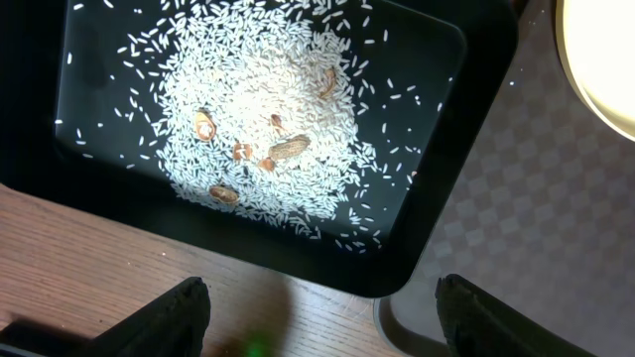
[INFO] the black tray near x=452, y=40 forward offset from the fingertips along the tool axis: 15cm
[INFO] the black tray left-right offset from the jaws: Right 8cm
[INFO] the black tray vertical offset from gripper line, tool frame: Up 6cm
